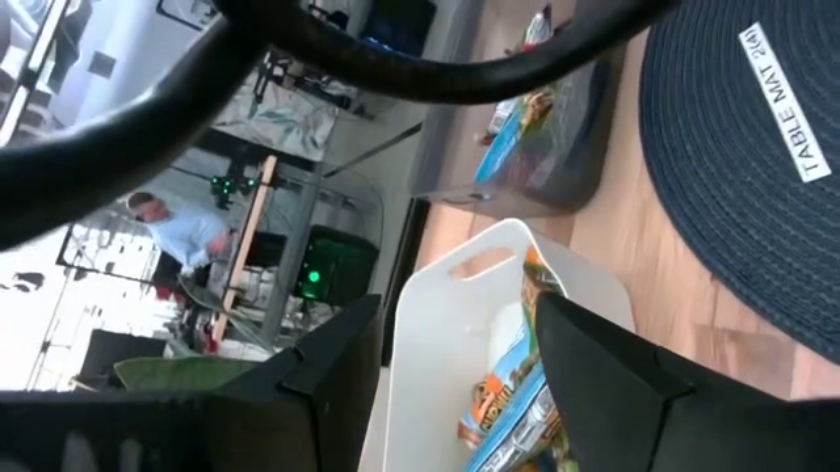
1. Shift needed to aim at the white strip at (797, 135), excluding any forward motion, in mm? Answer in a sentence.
For a straight-on approach to the white strip at (797, 135), shift the end effector 160 millimeters right and 35 millimeters up.
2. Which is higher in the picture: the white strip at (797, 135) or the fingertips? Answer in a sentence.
The white strip at (797, 135) is higher in the picture.
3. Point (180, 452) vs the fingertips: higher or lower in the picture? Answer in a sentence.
In the picture, point (180, 452) appears lower than the fingertips.
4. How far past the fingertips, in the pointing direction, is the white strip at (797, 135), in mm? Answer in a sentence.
Along the gripper's pointing direction, the white strip at (797, 135) lies ahead of the fingertips by 101 millimeters.
